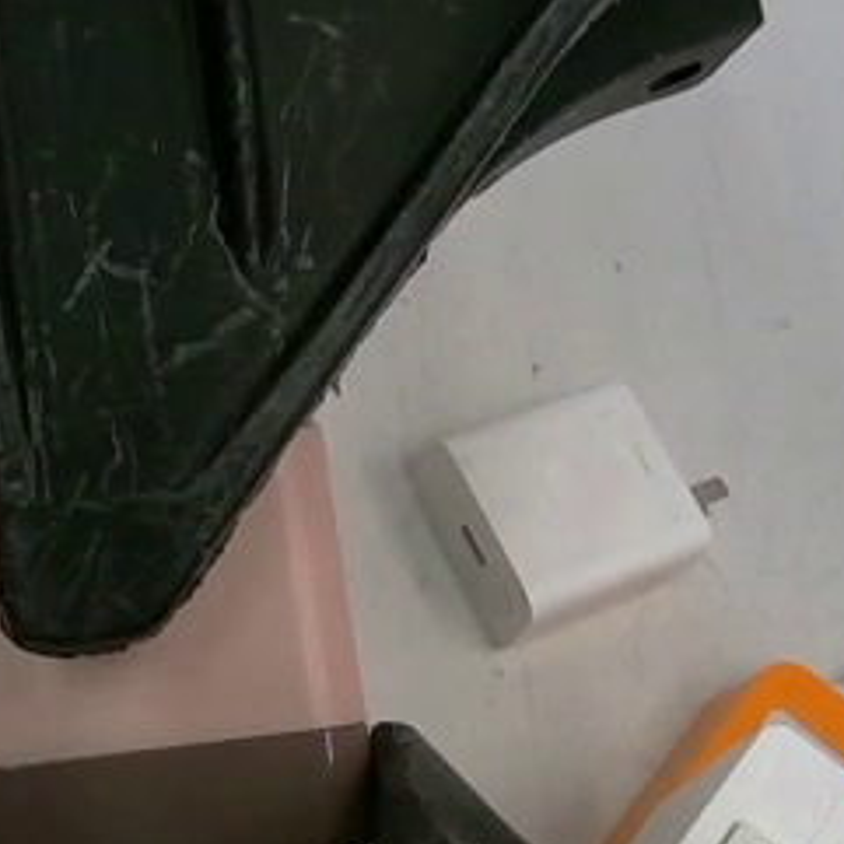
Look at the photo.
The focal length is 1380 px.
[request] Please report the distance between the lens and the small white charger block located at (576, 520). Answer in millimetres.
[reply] Looks like 348 mm.
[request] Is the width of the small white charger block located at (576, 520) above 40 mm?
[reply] yes
